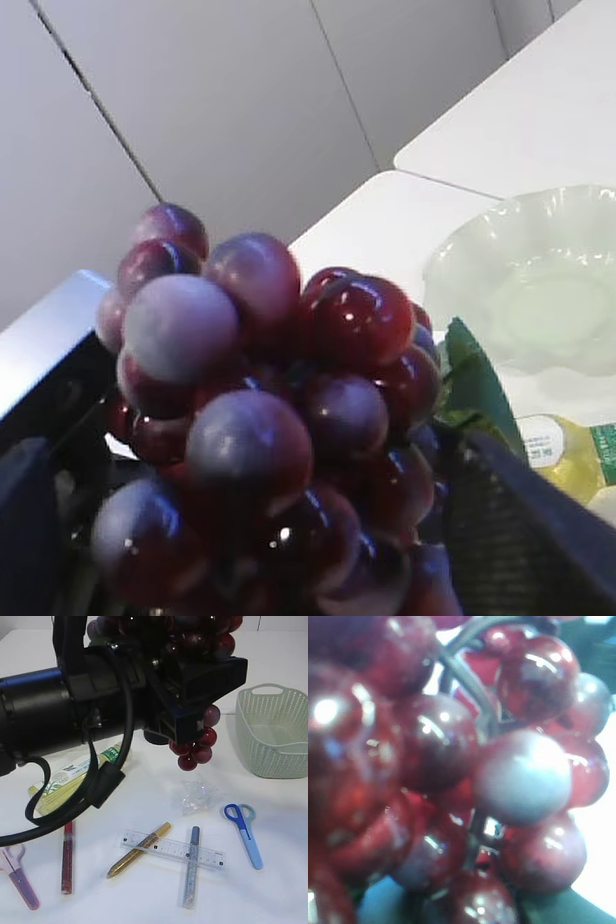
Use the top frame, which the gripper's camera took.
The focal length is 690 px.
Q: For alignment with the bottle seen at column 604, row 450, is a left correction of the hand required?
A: no
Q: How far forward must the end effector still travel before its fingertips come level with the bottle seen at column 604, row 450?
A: Along the gripper's pointing direction, the bottle seen at column 604, row 450 lies ahead of the fingertips by 284 mm.
